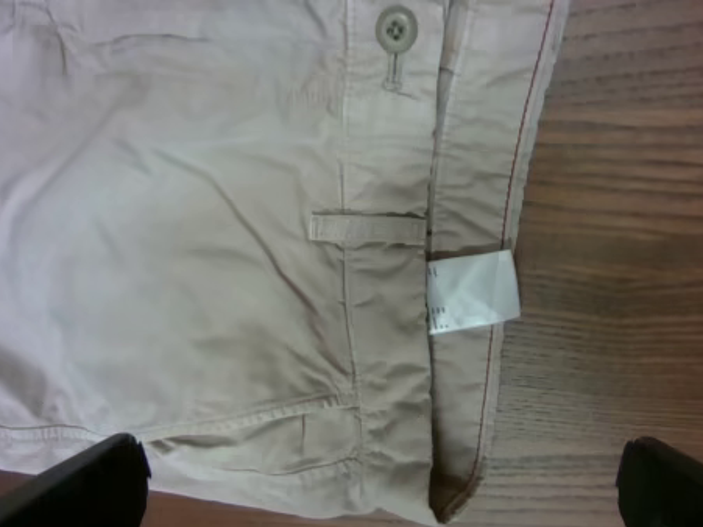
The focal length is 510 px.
Question: How far is the cloth at pixel (180,195) laterally from where the fingertips are, in cm?
Answer: left 10.8 cm

Question: Is the tool tip left of the small white label at pixel (471,281)? Reply YES or NO.
Answer: YES

Question: Forward gap along the gripper's axis between gripper tips and the cloth at pixel (180,195), in cm?
Answer: about 18.9 cm

Question: Tell me the distance from the camera to the small white label at pixel (471,281). Use cm.
Answer: about 24.3 cm

